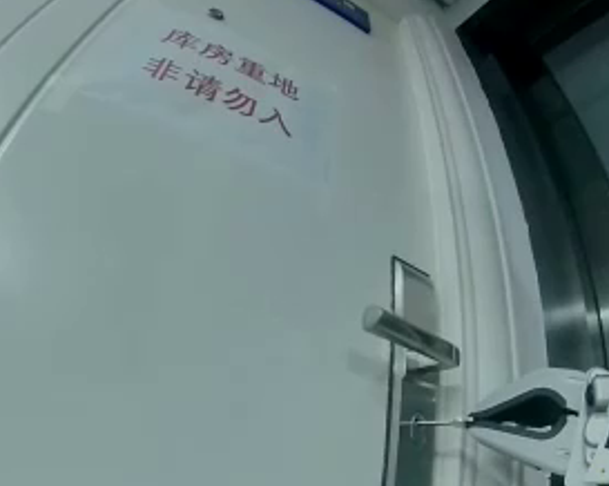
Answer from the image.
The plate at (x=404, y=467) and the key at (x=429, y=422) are 6.0 centimeters apart.
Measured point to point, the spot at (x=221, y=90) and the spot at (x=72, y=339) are 32.8 centimeters apart.
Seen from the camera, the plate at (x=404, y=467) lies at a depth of 28.6 centimeters.
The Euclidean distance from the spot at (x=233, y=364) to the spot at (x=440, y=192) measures 43.2 centimeters.
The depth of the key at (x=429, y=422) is 32.3 centimeters.
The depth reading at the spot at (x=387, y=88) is 64.3 centimeters.
